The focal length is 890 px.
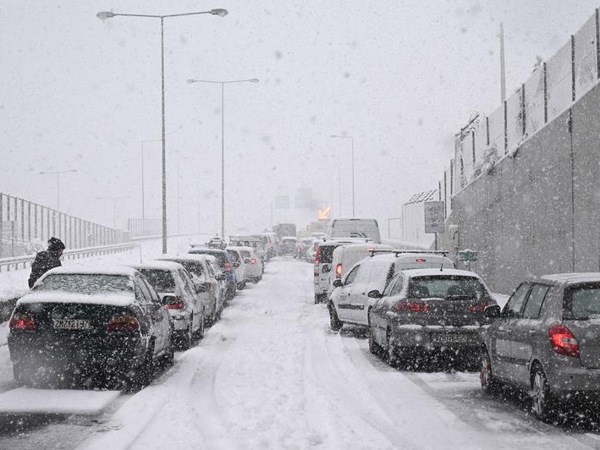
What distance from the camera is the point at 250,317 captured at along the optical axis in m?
20.9

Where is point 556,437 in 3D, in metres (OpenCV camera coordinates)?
(2.20, 1.83, 7.69)

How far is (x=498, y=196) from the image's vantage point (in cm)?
2601

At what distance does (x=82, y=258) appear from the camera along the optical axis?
166ft

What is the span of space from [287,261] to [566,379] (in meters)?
49.3

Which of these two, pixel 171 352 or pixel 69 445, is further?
pixel 171 352

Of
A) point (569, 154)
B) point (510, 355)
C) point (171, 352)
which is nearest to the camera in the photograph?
point (510, 355)

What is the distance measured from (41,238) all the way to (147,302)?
136 feet

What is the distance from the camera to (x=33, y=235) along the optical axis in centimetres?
5090

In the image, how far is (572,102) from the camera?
1846cm

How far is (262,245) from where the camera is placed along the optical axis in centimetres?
4535

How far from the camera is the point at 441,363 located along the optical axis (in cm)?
1327

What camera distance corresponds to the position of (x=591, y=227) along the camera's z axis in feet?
56.4

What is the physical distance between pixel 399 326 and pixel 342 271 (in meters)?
9.01

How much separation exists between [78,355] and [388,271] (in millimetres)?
6771

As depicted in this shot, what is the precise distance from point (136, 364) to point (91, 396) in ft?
2.20

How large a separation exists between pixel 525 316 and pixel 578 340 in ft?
4.14

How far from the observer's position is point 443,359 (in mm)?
13714

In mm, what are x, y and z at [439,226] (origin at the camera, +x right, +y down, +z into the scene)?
(3953, 36, 25280)

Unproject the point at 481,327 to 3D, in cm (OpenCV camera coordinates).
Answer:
(252, 143, 1238)

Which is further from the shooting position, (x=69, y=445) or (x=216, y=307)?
(x=216, y=307)

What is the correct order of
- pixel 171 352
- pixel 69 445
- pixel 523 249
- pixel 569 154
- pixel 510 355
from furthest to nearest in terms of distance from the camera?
pixel 523 249 > pixel 569 154 > pixel 171 352 > pixel 510 355 > pixel 69 445

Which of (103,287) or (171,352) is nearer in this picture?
(103,287)
